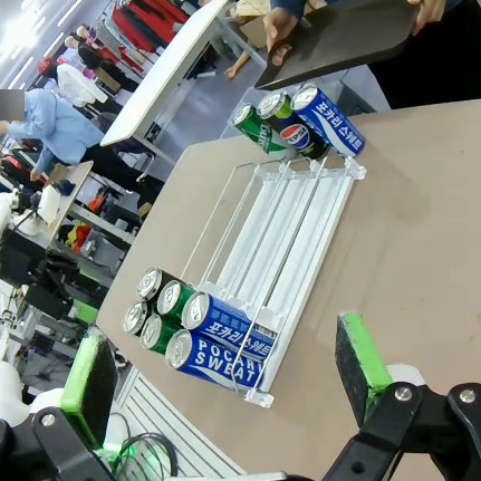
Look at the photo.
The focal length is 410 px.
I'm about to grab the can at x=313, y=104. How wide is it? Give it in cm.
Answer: 4.8 cm
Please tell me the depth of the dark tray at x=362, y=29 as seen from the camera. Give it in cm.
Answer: 70.8 cm
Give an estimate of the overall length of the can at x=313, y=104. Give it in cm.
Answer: 13.8 cm
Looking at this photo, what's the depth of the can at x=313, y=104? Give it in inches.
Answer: 22.8 in
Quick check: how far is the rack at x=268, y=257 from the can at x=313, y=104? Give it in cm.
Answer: 25.2 cm
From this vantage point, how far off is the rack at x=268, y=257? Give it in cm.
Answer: 66.0 cm
